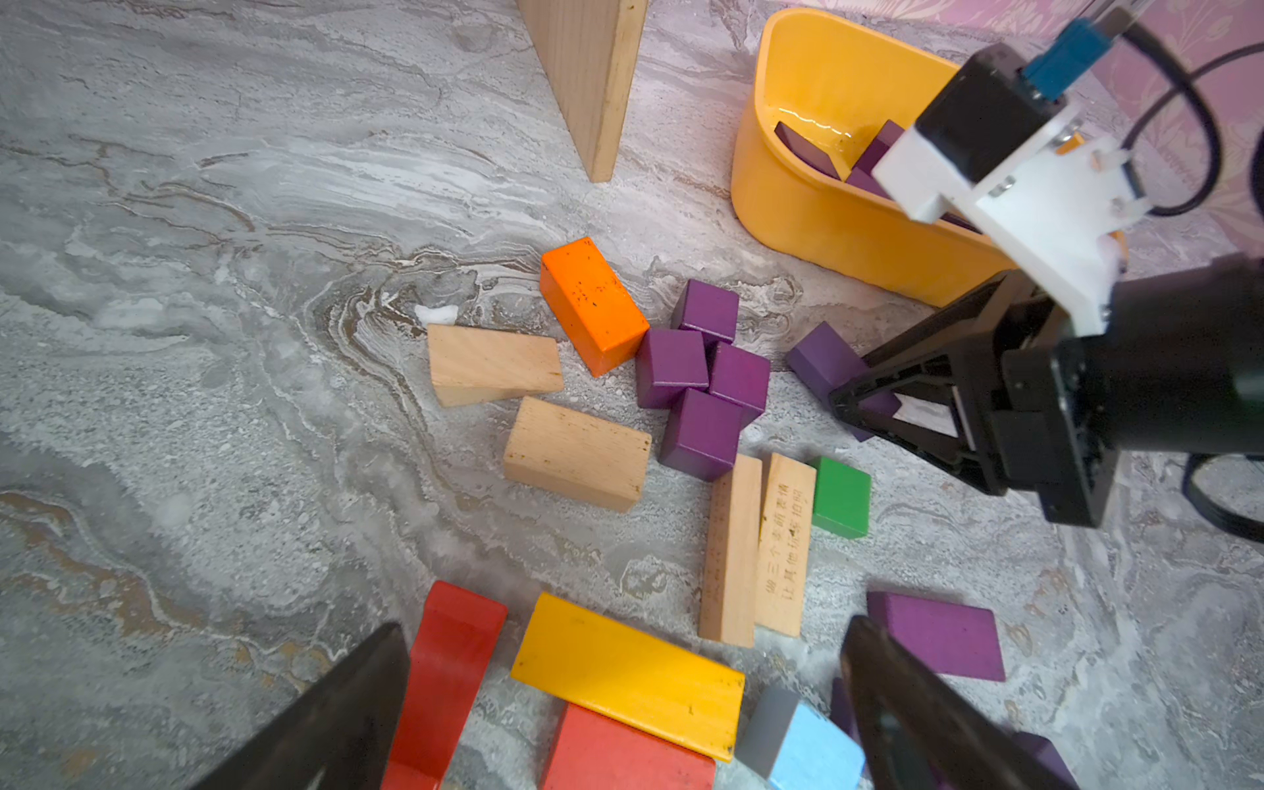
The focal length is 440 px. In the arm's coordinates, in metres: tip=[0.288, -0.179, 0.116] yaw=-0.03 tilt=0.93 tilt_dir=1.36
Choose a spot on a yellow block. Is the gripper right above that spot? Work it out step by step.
Yellow block: at (630, 674)
Spot straight below the gripper: (574, 627)
Gap right in the image ≈ 0.023 m
Gap up in the image ≈ -0.016 m
Image right, in the arm's axes = (cos(yaw), sin(yaw)) = (cos(-0.03), sin(-0.03)) = (1.000, -0.030)
Image up, in the arm's axes = (-sin(yaw), cos(yaw)) = (0.030, 1.000)
Move = gap right · image right + gap up · image up = 0.023 · (1.000, -0.030) + (-0.016) · (0.030, 1.000) = (0.023, -0.017) m
New position = tip + move = (0.288, -0.179) + (0.023, -0.017) = (0.311, -0.196) m
Distance to move = √(0.023² + (-0.017)²) = 0.029 m
Lined up (within 0.02 m)? 0.029 ≥ 0.02, so no
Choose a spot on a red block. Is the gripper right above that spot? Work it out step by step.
Red block: at (447, 677)
Spot straight below the gripper: (574, 627)
Gap right in the image ≈ -0.046 m
Gap up in the image ≈ -0.015 m
Image right, in the arm's axes = (cos(yaw), sin(yaw)) = (cos(-0.03), sin(-0.03)) = (1.000, -0.030)
Image up, in the arm's axes = (-sin(yaw), cos(yaw)) = (0.030, 1.000)
Move = gap right · image right + gap up · image up = -0.046 · (1.000, -0.030) + (-0.015) · (0.030, 1.000) = (-0.046, -0.014) m
New position = tip + move = (0.288, -0.179) + (-0.046, -0.014) = (0.242, -0.193) m
Distance to move = √((-0.046)² + (-0.014)²) = 0.048 m
Lined up (within 0.02 m)? 0.048 ≥ 0.02, so no
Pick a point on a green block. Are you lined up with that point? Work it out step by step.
Green block: at (842, 496)
Spot straight below the gripper: (574, 627)
Gap right in the image ≈ 0.132 m
Gap up in the image ≈ 0.054 m
Image right, in the arm's axes = (cos(yaw), sin(yaw)) = (cos(-0.03), sin(-0.03)) = (1.000, -0.030)
Image up, in the arm's axes = (-sin(yaw), cos(yaw)) = (0.030, 1.000)
Move = gap right · image right + gap up · image up = 0.132 · (1.000, -0.030) + 0.054 · (0.030, 1.000) = (0.134, 0.050) m
New position = tip + move = (0.288, -0.179) + (0.134, 0.050) = (0.422, -0.129) m
Distance to move = √(0.134² + 0.050²) = 0.143 m
Lined up (within 0.02 m)? 0.143 ≥ 0.02, so no
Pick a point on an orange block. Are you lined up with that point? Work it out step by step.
Orange block: at (591, 305)
Spot straight below the gripper: (574, 627)
Gap right in the image ≈ 0.001 m
Gap up in the image ≈ 0.134 m
Image right, in the arm's axes = (cos(yaw), sin(yaw)) = (cos(-0.03), sin(-0.03)) = (1.000, -0.030)
Image up, in the arm's axes = (-sin(yaw), cos(yaw)) = (0.030, 1.000)
Move = gap right · image right + gap up · image up = 0.001 · (1.000, -0.030) + 0.134 · (0.030, 1.000) = (0.005, 0.134) m
New position = tip + move = (0.288, -0.179) + (0.005, 0.134) = (0.293, -0.045) m
Distance to move = √(0.005² + 0.134²) = 0.134 m
Lined up (within 0.02 m)? 0.134 ≥ 0.02, so no
